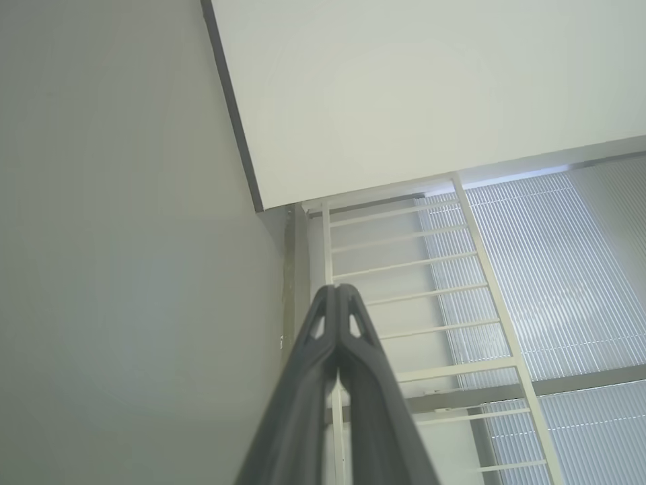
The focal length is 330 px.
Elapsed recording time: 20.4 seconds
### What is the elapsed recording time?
The elapsed recording time is 20.4 seconds.

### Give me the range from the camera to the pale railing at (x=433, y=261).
1.51 m

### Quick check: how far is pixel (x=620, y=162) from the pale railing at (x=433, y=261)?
1.09 m

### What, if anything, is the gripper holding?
Nothing.

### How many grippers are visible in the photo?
One gripper.

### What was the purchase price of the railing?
The price of the railing cannot be determined from the photo.

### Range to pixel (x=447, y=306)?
1.40 m

